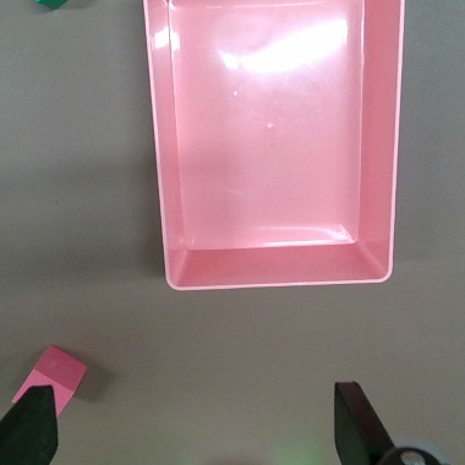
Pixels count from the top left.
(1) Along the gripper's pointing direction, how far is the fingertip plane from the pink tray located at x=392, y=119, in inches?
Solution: 12.6 in
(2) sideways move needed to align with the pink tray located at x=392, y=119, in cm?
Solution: 17.8 cm to the right
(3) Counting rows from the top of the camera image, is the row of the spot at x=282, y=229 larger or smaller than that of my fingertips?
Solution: smaller
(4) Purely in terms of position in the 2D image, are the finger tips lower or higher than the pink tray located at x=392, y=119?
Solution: lower
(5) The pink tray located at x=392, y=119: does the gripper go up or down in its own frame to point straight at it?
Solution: up
